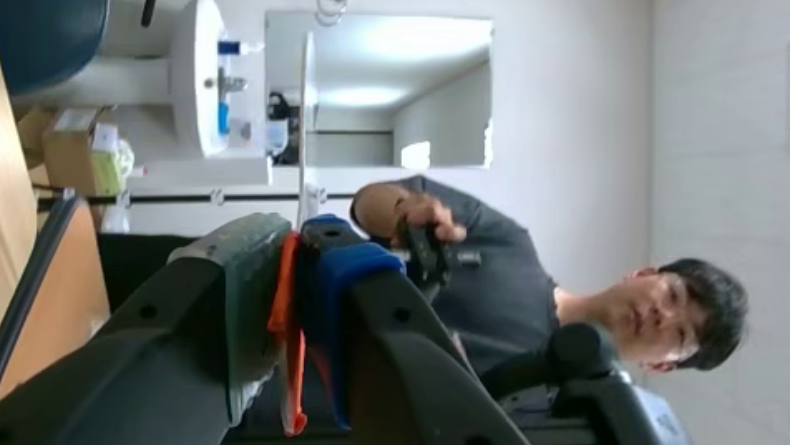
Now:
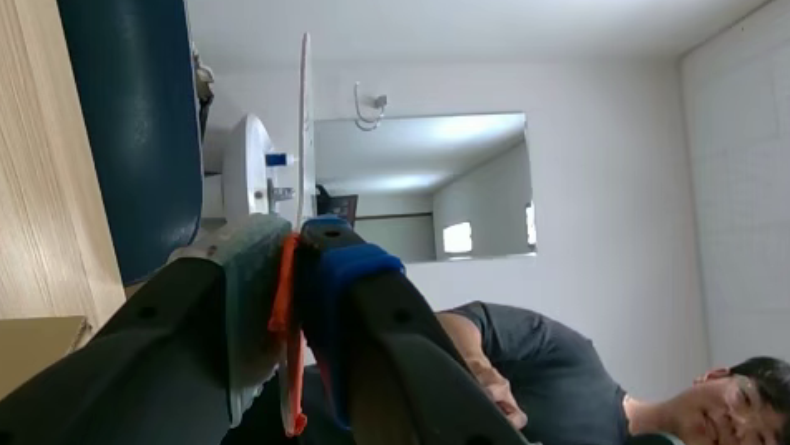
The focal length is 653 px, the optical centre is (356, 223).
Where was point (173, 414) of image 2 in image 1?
on the gripper
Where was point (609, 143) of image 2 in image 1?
[574, 60]
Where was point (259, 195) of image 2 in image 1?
[209, 83]
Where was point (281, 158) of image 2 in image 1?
[234, 47]
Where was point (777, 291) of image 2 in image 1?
[720, 217]
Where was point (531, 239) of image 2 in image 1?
[488, 158]
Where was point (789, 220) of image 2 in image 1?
[740, 146]
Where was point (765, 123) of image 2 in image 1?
[730, 47]
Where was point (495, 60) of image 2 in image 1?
out of view
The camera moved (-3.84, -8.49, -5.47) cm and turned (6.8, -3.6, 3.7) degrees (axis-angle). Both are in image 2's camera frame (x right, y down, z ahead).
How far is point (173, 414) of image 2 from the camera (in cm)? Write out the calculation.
In image 1: it moves with the camera, so can't triangulate
Estimated depth ≈ 8.7 cm
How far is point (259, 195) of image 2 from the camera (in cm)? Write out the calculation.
In image 1: (209, 83)
Lens distortion: small
Corrected for the turn = (209, 83) rotated by (-6.8, 3.6, -3.7) degrees = (248, 172)
Parallax in y = 172 − 195 = -23 px
Pixels from centre = 172 − 223 = -51 px
Depth = (focal length × move down − pixels from centre × move ahead) / parallax = (653 × (-8.49) − (-51) × (-5.47)) / (-23) = (-5543.97 − 278.97) / (-23) = -5822.94 / (-23) = 253.2 cm
